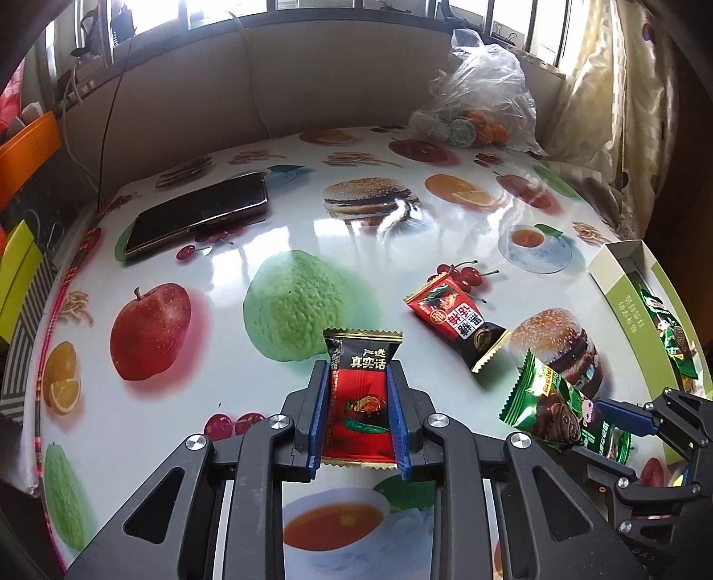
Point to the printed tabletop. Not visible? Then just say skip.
<214, 268>
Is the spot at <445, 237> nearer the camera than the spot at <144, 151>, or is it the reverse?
the spot at <445, 237>
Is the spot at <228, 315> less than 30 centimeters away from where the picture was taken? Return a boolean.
true
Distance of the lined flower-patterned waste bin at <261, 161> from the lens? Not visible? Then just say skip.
skip
